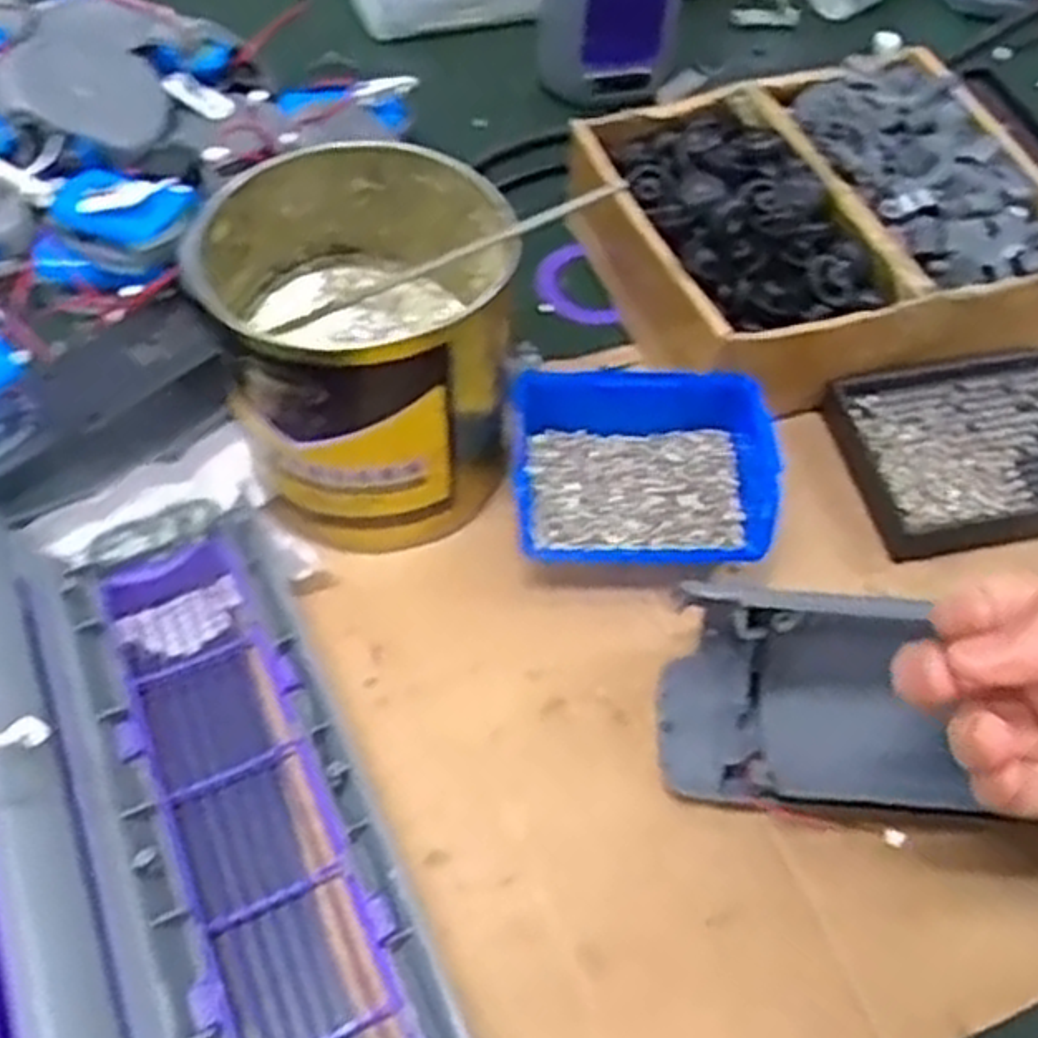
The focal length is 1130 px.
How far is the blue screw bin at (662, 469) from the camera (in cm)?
49.3
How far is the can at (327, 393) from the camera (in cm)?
47.7
